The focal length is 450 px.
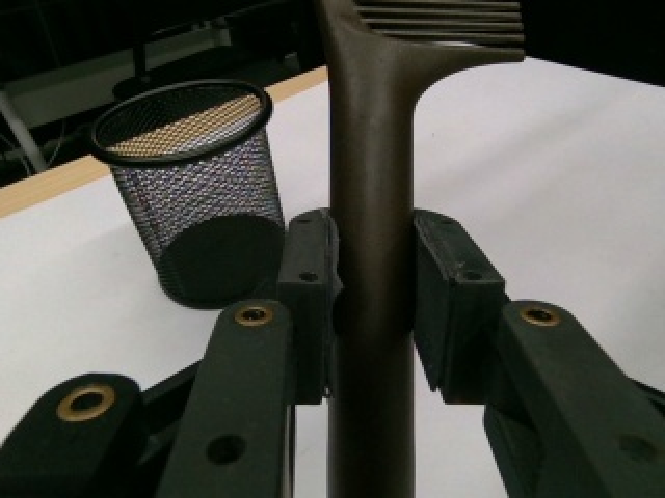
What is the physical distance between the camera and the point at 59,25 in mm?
1454

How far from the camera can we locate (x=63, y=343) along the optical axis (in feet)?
0.81

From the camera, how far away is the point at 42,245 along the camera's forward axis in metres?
0.32

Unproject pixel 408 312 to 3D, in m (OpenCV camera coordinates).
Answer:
(0.015, 0.013, 0.091)

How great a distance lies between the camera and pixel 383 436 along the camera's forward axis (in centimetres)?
8.6

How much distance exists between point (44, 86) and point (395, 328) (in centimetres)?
165.8

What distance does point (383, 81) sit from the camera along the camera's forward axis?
8.9 cm

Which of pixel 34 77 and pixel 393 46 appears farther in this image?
pixel 34 77

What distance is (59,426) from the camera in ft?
0.17

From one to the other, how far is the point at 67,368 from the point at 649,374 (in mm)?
284

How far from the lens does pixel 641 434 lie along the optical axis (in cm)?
4.7

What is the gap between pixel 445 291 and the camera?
70 millimetres

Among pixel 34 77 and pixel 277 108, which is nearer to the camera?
pixel 277 108

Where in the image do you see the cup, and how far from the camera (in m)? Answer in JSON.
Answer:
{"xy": [196, 187], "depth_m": 0.204}

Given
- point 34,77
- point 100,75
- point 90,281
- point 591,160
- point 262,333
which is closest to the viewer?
point 262,333

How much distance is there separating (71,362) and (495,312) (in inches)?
9.35

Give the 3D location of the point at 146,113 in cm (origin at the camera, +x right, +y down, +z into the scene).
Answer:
(-10.0, -7.3, 24.3)

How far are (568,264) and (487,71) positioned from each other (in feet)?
0.99

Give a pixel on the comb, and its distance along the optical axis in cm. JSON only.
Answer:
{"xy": [373, 208], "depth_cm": 8.7}
